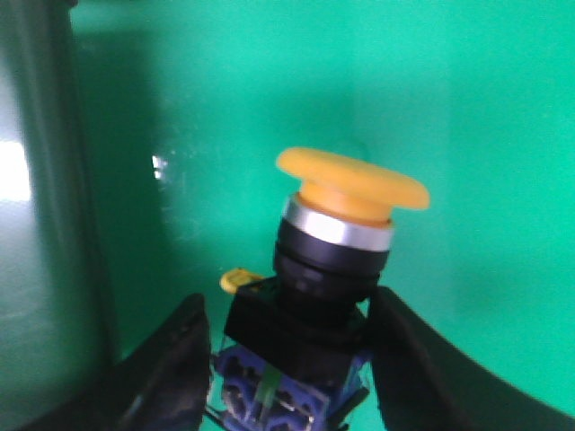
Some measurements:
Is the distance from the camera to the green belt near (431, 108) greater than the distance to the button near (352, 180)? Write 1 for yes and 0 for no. 1
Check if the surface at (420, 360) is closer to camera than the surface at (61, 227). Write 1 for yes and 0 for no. 1
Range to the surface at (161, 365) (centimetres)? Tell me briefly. Looks like 8.1 cm.
